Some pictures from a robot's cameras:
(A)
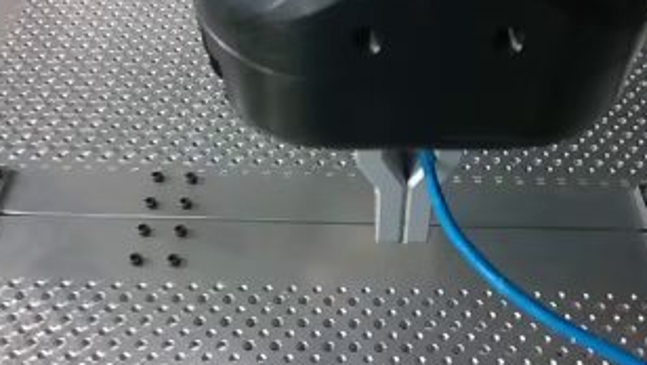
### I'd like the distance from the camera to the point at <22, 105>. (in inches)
25.7

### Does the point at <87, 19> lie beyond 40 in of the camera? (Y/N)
N

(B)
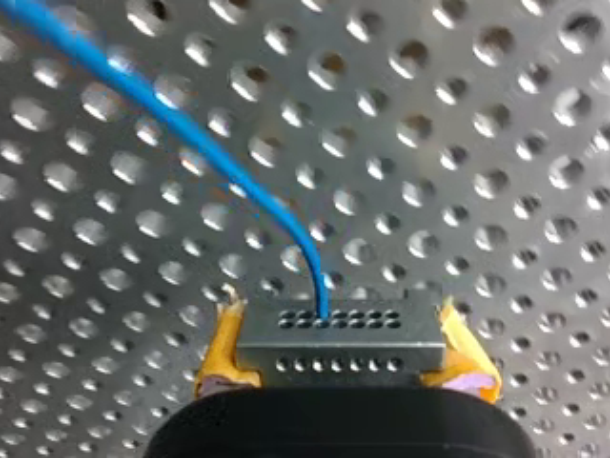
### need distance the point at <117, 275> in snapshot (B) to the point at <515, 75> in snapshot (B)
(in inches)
5.4

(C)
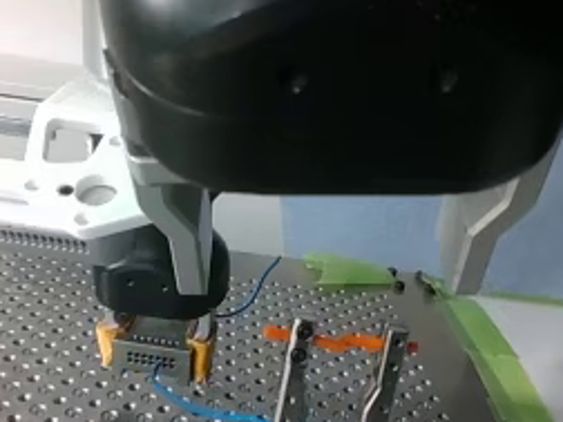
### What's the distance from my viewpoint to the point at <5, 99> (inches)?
40.8

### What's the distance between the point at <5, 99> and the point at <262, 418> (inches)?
31.9

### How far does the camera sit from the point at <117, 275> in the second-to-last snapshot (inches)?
7.6

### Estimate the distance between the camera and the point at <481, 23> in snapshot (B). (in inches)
5.4

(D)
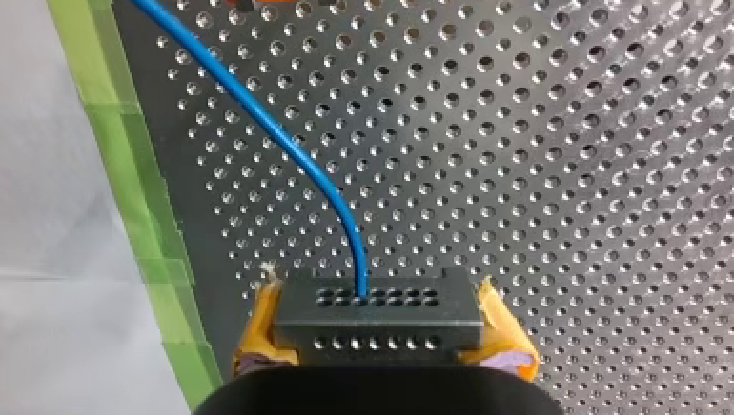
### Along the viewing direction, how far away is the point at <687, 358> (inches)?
17.1

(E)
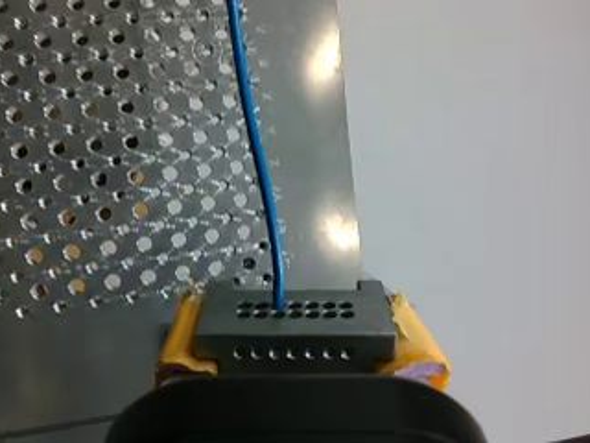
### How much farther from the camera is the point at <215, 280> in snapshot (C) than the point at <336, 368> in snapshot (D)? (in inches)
10.7

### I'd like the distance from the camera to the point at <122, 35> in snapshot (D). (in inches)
13.9

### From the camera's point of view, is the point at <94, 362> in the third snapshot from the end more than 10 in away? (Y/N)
Y

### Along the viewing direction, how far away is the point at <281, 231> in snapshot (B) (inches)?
6.9

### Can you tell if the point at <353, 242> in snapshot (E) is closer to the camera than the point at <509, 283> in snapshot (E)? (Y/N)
Y

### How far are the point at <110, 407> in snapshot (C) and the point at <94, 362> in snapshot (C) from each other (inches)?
2.0

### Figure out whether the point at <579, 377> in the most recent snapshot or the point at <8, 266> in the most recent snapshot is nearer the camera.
point at <8, 266> in the most recent snapshot

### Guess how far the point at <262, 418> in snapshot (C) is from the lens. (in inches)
15.7

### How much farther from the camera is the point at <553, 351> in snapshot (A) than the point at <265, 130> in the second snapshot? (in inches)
12.8

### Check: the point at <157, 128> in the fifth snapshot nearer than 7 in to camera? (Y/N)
N

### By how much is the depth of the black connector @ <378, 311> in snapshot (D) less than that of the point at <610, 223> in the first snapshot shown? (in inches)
17.7

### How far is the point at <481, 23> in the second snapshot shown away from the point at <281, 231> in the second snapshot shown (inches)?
3.2

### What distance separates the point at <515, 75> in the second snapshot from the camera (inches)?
5.6

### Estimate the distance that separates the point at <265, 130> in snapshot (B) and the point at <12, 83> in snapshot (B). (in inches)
2.6

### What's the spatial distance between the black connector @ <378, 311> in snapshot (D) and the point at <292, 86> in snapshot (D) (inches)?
10.4

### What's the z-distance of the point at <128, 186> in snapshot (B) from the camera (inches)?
6.7

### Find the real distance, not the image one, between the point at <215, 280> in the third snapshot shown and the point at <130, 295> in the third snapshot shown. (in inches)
1.7

